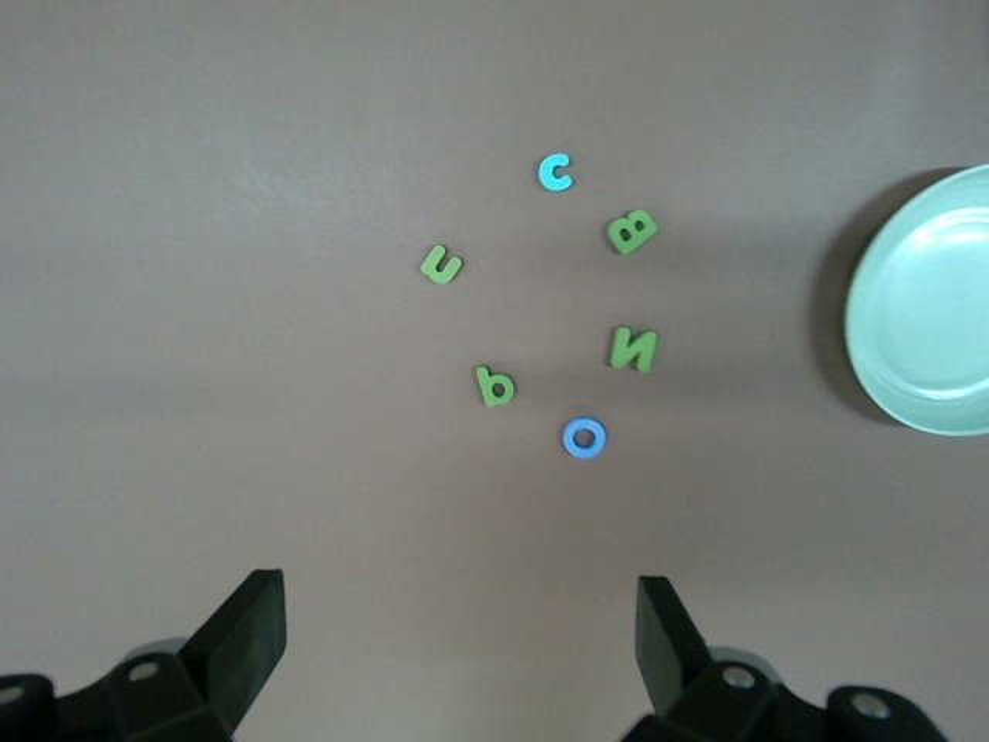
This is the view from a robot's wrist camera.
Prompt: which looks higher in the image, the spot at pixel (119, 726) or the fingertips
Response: the fingertips

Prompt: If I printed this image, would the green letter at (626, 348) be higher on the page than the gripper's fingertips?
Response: yes

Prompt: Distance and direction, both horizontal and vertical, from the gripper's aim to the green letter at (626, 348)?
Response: 10.6 cm right, 5.8 cm up

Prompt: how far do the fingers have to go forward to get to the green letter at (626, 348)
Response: 29.8 cm

